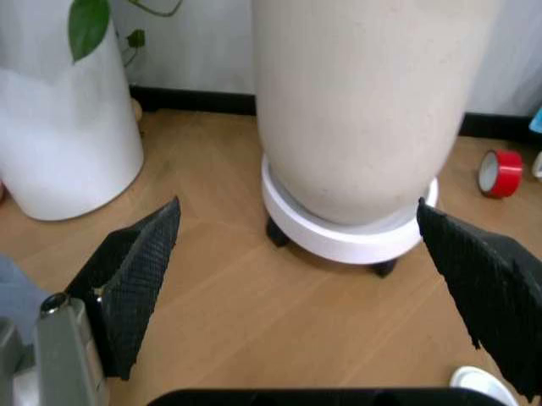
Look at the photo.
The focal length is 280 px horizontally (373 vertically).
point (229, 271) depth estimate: 23.8 in
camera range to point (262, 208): 28.5 in
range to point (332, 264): 23.9 in
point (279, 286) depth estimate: 22.7 in
